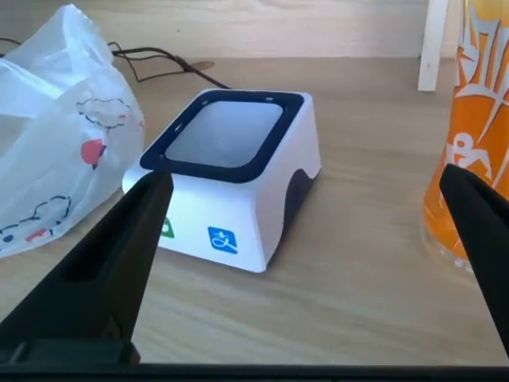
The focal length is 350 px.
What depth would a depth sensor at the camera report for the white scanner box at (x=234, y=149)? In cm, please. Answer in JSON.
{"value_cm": 23.0}
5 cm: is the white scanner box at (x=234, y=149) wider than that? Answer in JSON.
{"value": true}
